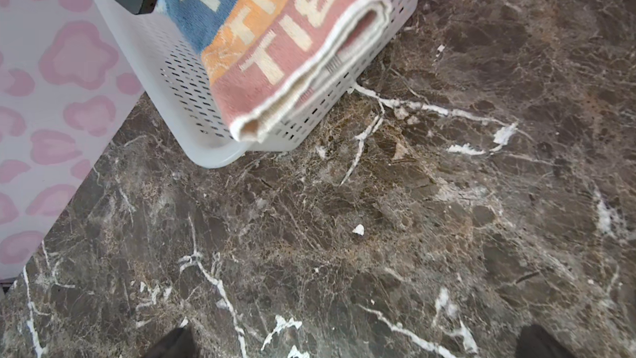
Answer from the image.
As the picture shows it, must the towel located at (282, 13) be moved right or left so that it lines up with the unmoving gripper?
right
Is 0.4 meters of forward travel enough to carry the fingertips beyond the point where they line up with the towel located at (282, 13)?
Yes
